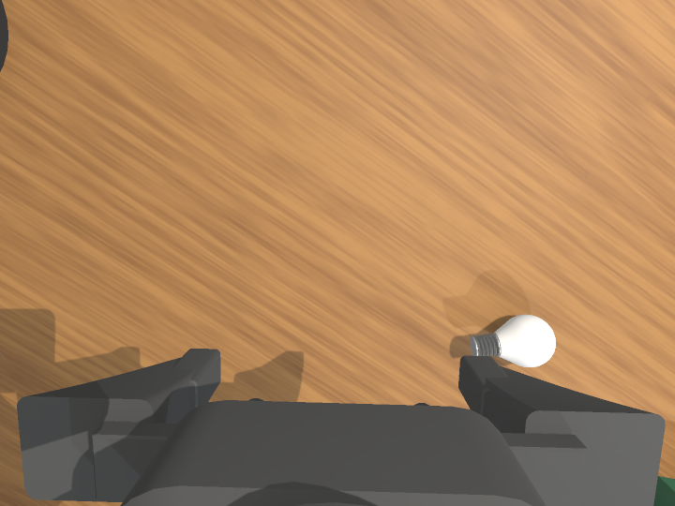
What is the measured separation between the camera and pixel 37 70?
24.5cm

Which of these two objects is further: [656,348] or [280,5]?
[656,348]

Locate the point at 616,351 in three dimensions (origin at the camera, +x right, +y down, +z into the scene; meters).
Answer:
(0.176, 0.062, 0.281)

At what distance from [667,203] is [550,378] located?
0.412 ft

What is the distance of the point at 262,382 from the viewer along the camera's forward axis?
0.924 ft

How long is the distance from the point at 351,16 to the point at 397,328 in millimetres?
181

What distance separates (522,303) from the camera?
0.898ft

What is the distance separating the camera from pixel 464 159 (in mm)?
257

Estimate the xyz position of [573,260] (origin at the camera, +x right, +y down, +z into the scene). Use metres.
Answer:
(0.142, 0.004, 0.269)

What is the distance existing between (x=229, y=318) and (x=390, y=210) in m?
0.118

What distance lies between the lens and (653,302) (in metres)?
0.275

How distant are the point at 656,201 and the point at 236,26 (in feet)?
0.857

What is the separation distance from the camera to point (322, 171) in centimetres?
25.7

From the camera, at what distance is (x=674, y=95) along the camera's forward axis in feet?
0.825

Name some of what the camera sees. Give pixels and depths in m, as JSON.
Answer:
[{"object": "bulb", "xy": [517, 342], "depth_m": 0.251}]

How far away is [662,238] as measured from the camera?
267 mm
